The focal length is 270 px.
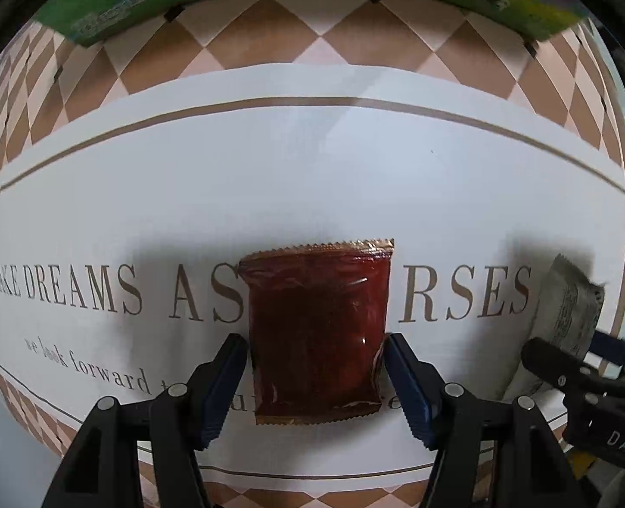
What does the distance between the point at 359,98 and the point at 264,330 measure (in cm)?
9.2

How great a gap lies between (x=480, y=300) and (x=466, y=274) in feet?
0.051

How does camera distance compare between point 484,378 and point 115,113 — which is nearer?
point 115,113

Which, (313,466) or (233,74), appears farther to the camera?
(313,466)

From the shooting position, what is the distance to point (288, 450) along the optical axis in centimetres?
11.1

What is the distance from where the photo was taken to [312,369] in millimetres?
92

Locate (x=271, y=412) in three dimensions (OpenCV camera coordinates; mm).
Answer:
(-17, 64, 93)

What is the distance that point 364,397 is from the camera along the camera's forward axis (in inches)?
3.71

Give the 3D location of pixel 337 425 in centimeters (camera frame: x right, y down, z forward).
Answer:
(1.2, 8.2, 10.7)

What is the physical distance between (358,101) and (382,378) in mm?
112

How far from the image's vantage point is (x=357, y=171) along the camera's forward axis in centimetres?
8.9

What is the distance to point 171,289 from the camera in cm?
9.6

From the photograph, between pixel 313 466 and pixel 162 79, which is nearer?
pixel 162 79

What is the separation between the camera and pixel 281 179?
0.090 m

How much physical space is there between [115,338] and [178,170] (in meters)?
0.087

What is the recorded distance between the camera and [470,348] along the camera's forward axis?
0.331 ft

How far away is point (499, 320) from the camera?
0.100 meters

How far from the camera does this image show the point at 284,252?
91 mm

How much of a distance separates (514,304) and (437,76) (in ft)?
0.359

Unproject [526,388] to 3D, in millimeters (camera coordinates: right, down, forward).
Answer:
(128, 78, 103)

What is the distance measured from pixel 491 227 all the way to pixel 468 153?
3.2cm
